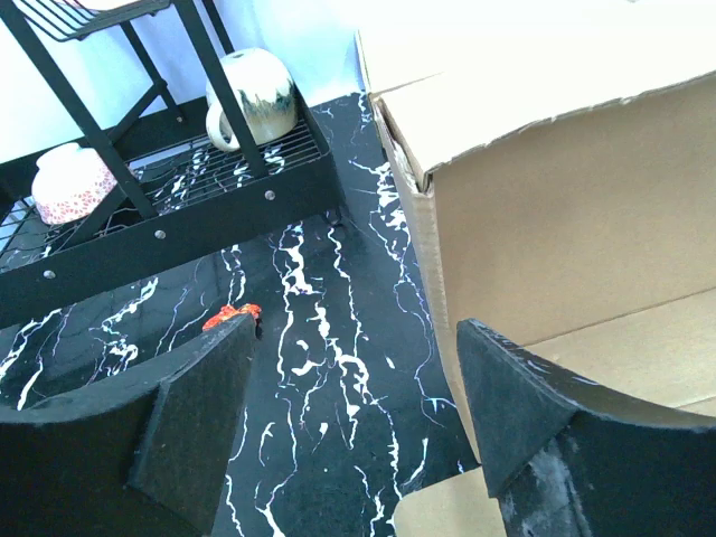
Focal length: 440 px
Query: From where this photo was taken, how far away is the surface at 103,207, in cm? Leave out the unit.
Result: 33.7
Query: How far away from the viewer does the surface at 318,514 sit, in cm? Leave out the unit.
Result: 23.9
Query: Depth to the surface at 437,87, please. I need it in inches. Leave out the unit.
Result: 5.6
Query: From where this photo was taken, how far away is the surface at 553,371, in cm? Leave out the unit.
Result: 9.7
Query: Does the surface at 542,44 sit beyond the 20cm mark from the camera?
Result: no
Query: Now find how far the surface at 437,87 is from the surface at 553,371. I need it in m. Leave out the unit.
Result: 0.096
